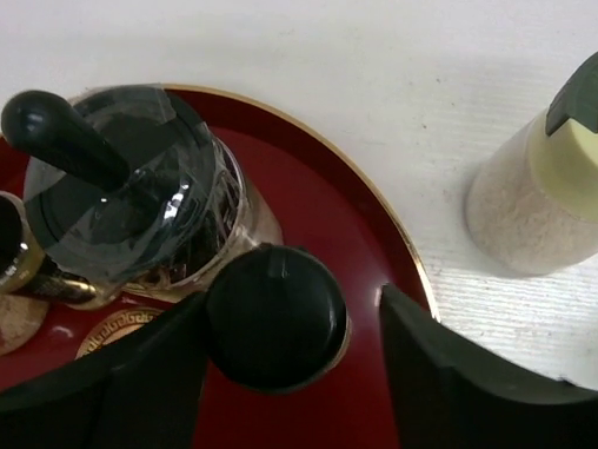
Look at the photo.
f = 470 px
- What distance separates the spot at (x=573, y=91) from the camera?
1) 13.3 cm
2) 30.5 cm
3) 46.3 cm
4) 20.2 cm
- 1
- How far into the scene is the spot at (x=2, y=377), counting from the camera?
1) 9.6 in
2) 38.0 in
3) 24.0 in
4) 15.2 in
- 1
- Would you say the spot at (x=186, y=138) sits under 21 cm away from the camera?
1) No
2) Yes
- 2
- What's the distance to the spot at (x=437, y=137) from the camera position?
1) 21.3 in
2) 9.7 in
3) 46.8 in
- 2
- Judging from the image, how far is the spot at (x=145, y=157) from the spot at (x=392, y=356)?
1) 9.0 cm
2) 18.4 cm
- 1
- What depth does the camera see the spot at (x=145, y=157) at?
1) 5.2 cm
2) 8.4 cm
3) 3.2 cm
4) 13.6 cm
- 4
